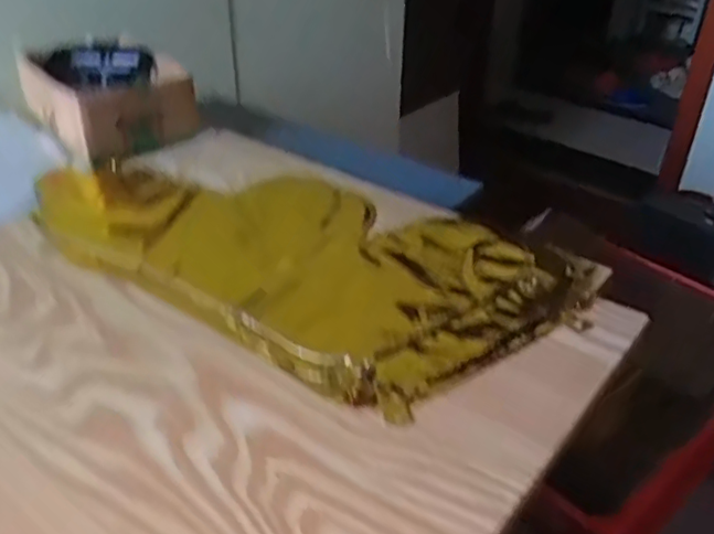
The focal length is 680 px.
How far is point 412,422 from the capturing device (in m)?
0.400

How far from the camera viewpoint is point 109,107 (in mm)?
661

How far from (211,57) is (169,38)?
7.6 centimetres

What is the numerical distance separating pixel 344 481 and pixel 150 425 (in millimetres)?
121

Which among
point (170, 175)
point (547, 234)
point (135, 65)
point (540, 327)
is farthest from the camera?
point (547, 234)

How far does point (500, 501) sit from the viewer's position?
1.159ft

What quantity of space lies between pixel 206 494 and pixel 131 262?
0.822 feet

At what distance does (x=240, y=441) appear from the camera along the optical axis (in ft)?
1.273

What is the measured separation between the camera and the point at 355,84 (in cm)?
183.9

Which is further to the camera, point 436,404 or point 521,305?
point 521,305

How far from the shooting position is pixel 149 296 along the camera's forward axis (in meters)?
0.505

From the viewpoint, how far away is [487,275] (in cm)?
54.1

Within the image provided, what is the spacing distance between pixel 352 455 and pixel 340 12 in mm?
1521

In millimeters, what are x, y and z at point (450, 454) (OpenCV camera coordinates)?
(52, 104, 379)

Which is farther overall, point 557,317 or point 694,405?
point 694,405

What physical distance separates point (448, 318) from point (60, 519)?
26.6cm

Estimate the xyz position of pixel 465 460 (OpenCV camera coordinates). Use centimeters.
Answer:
(6.0, 10.7, 37.6)

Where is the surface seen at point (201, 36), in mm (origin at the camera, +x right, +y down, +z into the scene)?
(-262, -388, 1150)

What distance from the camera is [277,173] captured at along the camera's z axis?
662mm

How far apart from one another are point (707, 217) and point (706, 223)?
0.85 inches

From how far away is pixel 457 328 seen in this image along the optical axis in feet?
1.535

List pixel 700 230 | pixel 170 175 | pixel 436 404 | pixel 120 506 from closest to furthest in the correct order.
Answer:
pixel 120 506 → pixel 436 404 → pixel 170 175 → pixel 700 230

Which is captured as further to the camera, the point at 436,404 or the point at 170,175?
the point at 170,175
